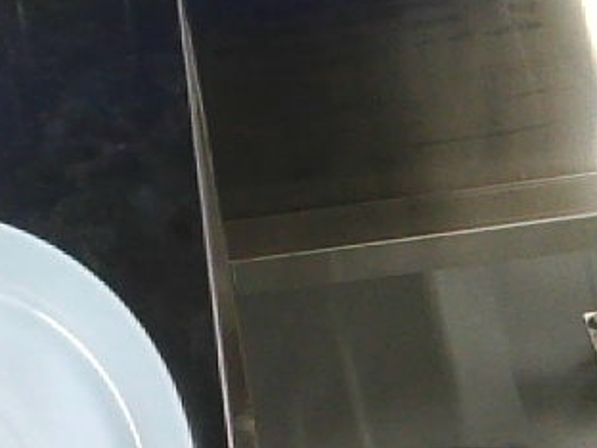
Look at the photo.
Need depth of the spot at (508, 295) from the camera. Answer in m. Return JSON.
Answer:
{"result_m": 1.178}
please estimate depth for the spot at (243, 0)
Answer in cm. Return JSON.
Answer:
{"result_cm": 91.9}
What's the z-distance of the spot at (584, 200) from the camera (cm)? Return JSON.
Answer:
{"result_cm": 75.6}
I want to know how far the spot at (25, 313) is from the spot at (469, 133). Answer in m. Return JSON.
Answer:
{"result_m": 0.606}
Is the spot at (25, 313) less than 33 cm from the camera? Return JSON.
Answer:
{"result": true}
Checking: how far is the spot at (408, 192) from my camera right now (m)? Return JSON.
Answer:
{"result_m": 0.781}
